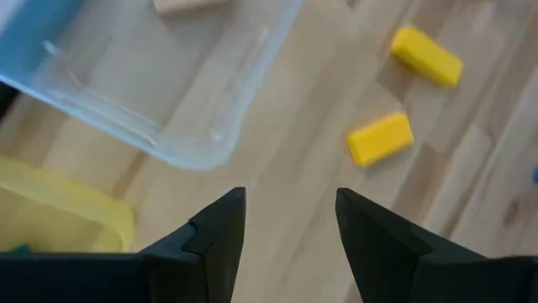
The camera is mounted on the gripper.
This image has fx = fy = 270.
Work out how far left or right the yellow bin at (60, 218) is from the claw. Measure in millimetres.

left: 168 mm

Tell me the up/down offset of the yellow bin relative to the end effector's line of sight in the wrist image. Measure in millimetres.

down: 59 mm

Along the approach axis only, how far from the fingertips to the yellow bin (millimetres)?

~76 mm

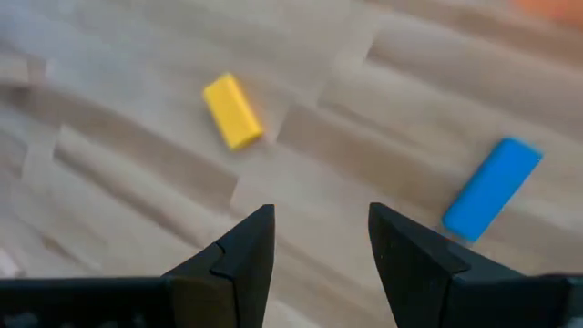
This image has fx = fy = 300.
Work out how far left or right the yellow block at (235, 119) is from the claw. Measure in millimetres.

left: 65 mm

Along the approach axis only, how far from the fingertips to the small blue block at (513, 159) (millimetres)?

~95 mm

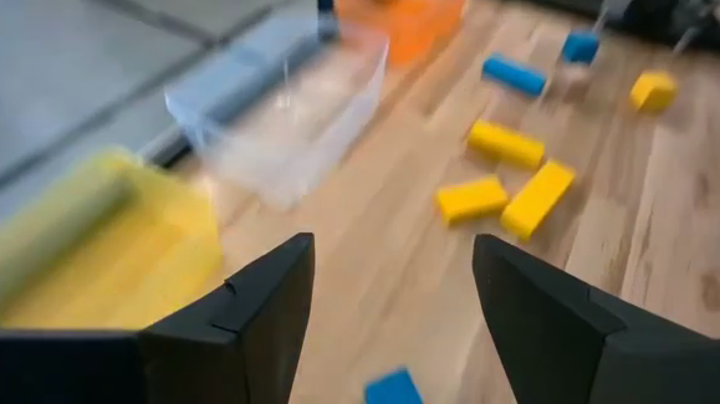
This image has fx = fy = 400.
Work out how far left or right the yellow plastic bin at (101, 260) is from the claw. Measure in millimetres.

left: 229 mm

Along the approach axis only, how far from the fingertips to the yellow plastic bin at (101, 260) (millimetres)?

~193 mm

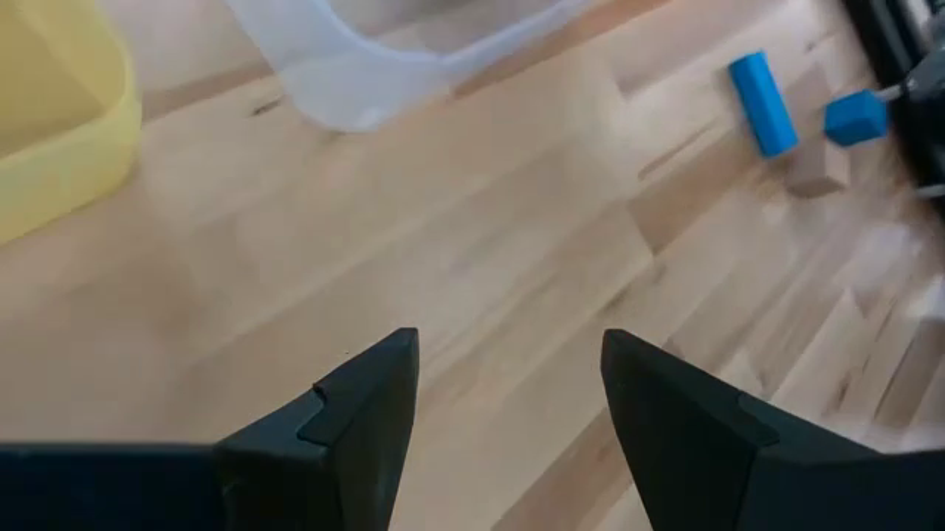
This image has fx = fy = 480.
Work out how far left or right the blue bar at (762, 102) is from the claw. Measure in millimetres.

right: 195 mm

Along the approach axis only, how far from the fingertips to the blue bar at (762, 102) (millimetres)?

~265 mm

